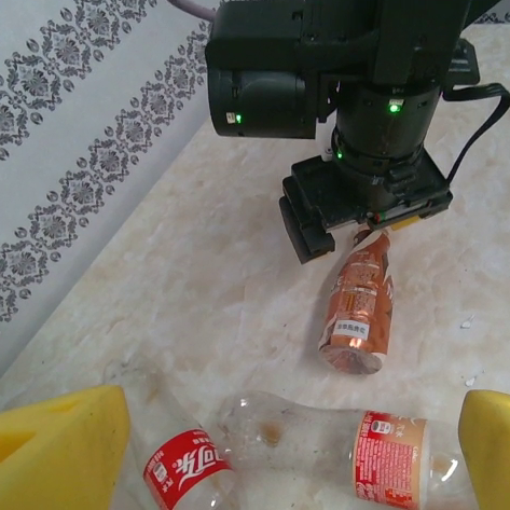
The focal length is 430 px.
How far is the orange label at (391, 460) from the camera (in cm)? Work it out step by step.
True size ~ 4.8 cm
Edges: (353, 454), (426, 466)
Size in the image = sqrt((426 - 353)**2 + (466 - 454)**2) = 74 px
Depth = focal length * true size / size in the image = 430 * 4.8 / 74 = 27.9 cm
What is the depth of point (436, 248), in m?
0.426
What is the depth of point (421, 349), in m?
0.377
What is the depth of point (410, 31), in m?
0.176
